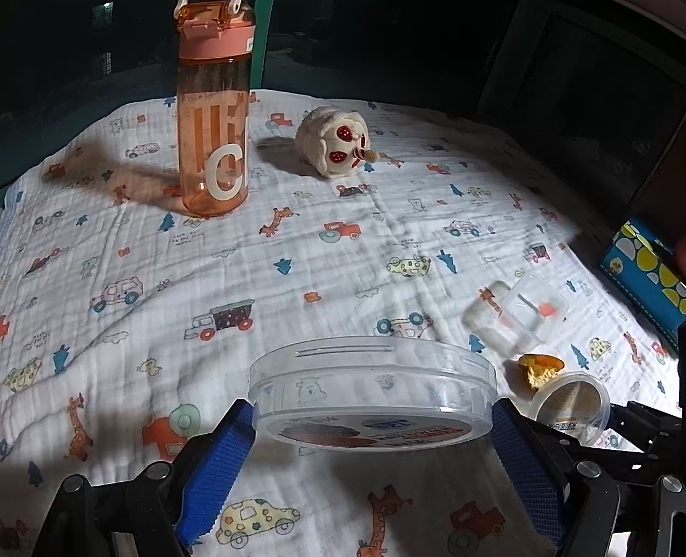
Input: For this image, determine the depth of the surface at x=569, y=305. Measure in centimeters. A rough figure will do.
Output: 32 centimeters
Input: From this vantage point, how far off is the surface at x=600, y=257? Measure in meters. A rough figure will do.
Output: 0.42 meters
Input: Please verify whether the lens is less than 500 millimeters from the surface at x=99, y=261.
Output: Yes
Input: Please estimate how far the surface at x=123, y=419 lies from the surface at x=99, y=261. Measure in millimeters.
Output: 166 millimeters
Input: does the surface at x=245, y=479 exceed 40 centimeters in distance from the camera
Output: No
